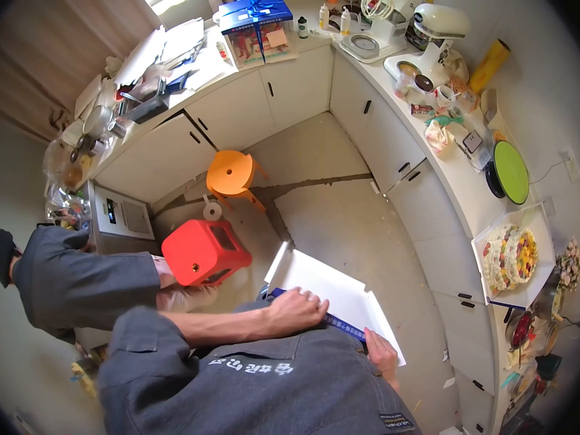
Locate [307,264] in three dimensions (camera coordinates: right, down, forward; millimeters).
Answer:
(59, 157, 726)

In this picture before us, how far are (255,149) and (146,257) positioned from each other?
1.135 m

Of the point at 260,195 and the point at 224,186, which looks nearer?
the point at 224,186

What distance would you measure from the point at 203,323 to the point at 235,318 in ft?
0.179

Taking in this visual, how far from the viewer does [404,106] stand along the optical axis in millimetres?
787

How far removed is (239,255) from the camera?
1.325 metres

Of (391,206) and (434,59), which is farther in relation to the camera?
(391,206)

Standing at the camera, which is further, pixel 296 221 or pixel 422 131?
pixel 296 221

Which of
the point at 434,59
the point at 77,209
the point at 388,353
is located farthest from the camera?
the point at 77,209

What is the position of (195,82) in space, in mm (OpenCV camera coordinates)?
(-454, -657, 873)

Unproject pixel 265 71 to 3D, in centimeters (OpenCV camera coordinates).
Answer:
(-12.2, -77.1, 99.4)

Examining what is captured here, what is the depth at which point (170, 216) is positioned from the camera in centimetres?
161.8

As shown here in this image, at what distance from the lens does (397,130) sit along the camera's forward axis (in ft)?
3.010

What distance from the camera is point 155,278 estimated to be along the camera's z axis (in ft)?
2.600

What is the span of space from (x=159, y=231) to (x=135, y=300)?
110.1cm

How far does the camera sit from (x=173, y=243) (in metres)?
1.068

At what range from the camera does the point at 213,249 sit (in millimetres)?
1072

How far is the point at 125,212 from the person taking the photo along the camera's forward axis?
116.4 cm

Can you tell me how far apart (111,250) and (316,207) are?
1.362 metres

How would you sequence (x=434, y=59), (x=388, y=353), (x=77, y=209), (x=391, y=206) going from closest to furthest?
(x=388, y=353) < (x=434, y=59) < (x=77, y=209) < (x=391, y=206)

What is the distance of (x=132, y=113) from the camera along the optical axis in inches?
30.38

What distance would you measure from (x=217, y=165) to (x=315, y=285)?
866 mm

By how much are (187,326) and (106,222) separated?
1111 millimetres
